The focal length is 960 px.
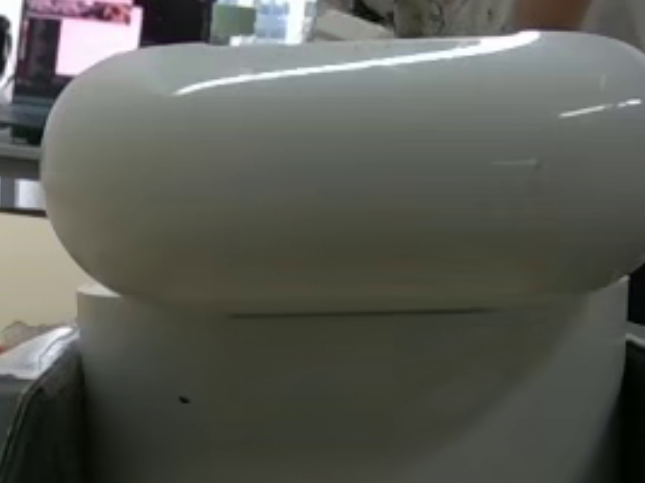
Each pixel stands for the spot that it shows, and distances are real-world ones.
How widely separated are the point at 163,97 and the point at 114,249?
1.3cm

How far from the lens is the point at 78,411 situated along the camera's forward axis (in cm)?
9.0

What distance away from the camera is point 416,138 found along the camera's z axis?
2.92 inches

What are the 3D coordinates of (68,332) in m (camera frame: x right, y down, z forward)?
(-0.027, 0.010, 0.099)

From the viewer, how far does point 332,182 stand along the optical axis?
7.4cm

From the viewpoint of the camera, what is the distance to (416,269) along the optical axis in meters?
0.077

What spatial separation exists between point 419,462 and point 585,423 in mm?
15

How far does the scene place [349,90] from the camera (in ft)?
0.247

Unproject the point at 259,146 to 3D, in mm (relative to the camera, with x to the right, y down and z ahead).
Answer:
(-5, -7, 73)

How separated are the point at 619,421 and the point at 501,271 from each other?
0.079 feet

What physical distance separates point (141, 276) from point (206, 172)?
0.038 feet

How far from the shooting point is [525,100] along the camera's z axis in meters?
0.076

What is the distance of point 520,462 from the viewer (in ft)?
0.282

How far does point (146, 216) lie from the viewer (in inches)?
2.94

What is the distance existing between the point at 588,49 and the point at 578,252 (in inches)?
0.64

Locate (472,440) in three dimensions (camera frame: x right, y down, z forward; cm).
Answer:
(1.3, 1.8, 8.5)

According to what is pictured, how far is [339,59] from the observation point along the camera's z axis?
0.078 m

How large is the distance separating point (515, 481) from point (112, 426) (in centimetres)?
3.7
